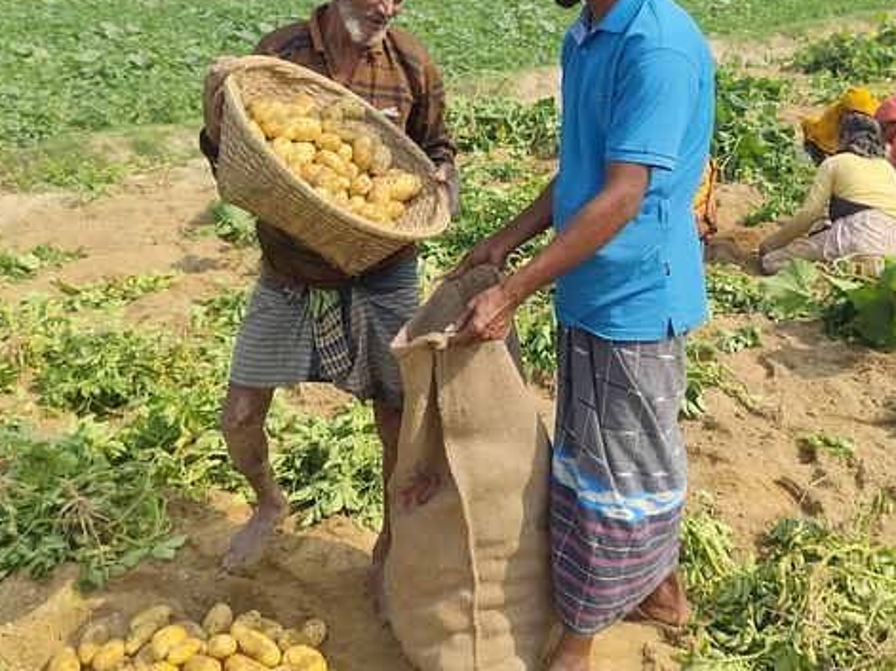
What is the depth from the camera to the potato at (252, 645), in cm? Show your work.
Edge pixels: (230, 630), (281, 658)
True size across the line of sight ≈ 16.8 cm
Size in pixels = √((281 − 230)² + (658 − 630)²) = 58 px
Focal length ≈ 940 px
Depth = focal length × true size / size in pixels = 940 × 16.8 / 58 = 272.3 cm
